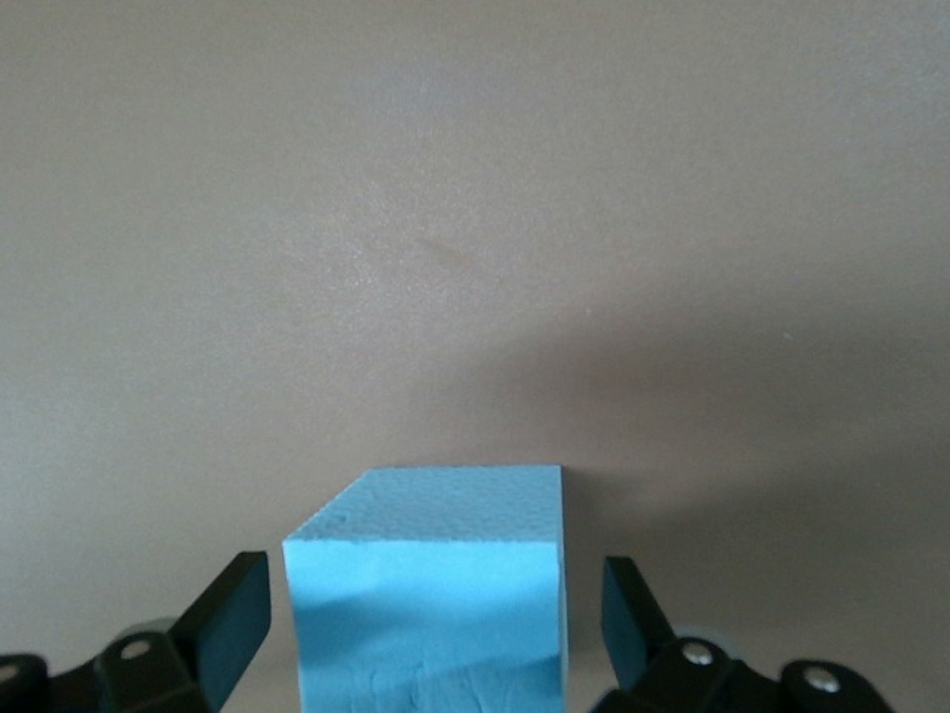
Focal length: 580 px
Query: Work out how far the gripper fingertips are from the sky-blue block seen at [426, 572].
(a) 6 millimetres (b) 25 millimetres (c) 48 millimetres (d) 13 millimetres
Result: (c)
